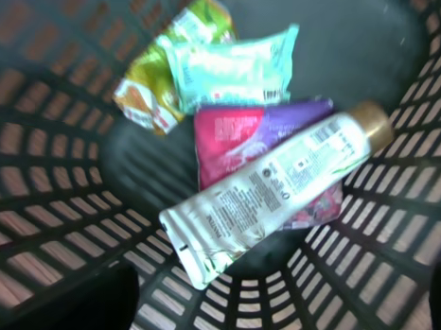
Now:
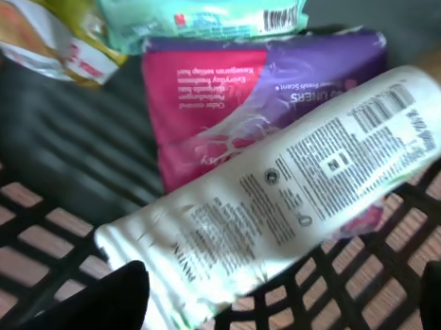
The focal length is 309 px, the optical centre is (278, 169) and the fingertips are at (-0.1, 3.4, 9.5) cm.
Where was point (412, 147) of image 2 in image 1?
[342, 153]
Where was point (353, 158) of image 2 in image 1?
[310, 160]
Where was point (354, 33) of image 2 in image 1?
[315, 101]
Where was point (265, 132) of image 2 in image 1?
[263, 152]
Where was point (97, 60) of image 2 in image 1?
[167, 117]
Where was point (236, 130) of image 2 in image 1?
[247, 151]
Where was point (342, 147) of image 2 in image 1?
[305, 154]
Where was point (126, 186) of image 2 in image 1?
[172, 198]
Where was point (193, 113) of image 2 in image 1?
[223, 143]
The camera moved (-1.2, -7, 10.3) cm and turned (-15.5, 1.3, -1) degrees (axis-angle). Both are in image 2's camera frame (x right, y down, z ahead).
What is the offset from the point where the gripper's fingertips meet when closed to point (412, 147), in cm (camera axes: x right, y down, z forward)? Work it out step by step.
Match in image 1: (342, 153)
Lens distortion: small
With the camera's turn undone = (342, 153) rotated by (15.5, -1.3, 1) degrees = (339, 67)
Parallax in y = 67 - 147 = -80 px
Pixels from centre = 67 - 169 = -102 px
Depth = (focal length × move down - pixels from centre × move ahead) / parallax = (309 × (-7) - (-102) × 10.3) / (-80) = (-2163 - (-1050.6)) / (-80) = -1112.4 / (-80) = 13.9 cm
Right of the camera = (x - centre x) × depth / focal length = (412 - 278) × 13.9 / 309 = 6.0 cm
Down from the camera = (y - centre y) × depth / focal length = (147 - 169) × 13.9 / 309 = -1.0 cm
From the fingertips = (right, down, depth) - fingertips = (6.0, -1.0, 13.9) - (-0.1, 3.4, 9.5) = (6.1, -4.4, 4.4) cm
Between the fingers? no
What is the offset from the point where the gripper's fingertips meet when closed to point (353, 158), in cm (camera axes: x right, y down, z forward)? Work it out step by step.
Match in image 1: (310, 160)
Lens distortion: small
With the camera's turn undone = (310, 160) rotated by (15.5, -1.3, 1) degrees = (305, 74)
Parallax in y = 74 - 158 = -84 px
Pixels from centre = 74 - 169 = -95 px
Depth = (focal length × move down - pixels from centre × move ahead) / parallax = (309 × (-7) - (-95) × 10.3) / (-84) = (-2163 - (-978.5)) / (-84) = -1184.5 / (-84) = 14.1 cm
Right of the camera = (x - centre x) × depth / focal length = (353 - 278) × 14.1 / 309 = 3.4 cm
Down from the camera = (y - centre y) × depth / focal length = (158 - 169) × 14.1 / 309 = -0.5 cm
From the fingertips = (right, down, depth) - fingertips = (3.4, -0.5, 14.1) - (-0.1, 3.4, 9.5) = (3.5, -3.9, 4.6) cm
Between the fingers? no
